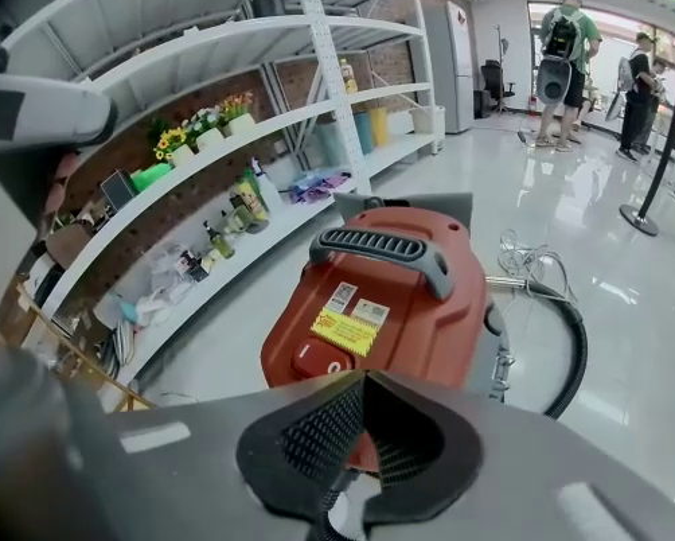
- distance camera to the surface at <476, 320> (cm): 14
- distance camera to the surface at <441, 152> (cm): 148
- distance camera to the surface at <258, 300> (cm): 85
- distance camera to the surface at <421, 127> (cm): 140
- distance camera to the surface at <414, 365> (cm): 12
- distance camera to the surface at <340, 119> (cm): 84
